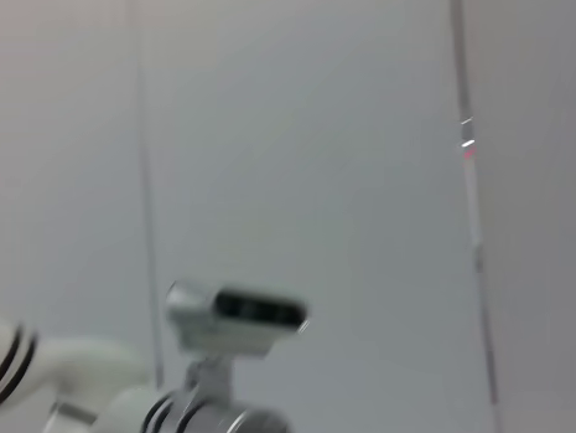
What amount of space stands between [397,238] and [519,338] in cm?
19.4

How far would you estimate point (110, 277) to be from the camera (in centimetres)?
84.1

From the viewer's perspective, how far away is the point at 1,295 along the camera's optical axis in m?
0.81

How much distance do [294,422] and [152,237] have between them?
27.5 cm

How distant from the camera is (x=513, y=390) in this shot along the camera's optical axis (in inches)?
36.77

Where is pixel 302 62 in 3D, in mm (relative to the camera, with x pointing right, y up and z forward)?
(19, 190, 937)

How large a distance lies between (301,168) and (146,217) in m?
0.20

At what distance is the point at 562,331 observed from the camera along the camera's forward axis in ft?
2.80

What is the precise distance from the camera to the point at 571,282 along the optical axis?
842mm

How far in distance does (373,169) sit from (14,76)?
1.414 ft

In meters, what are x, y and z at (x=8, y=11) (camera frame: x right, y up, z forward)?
(-0.302, 0.221, 0.837)

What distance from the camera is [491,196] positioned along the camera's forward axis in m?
0.96

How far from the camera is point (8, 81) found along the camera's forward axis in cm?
82.9

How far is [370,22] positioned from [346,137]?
15.3 cm

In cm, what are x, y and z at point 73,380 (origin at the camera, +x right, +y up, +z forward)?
(-15.2, -11.6, 53.4)

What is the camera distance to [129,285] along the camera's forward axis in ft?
2.78

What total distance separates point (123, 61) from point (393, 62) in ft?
1.12

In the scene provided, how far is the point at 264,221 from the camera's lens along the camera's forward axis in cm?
90.1
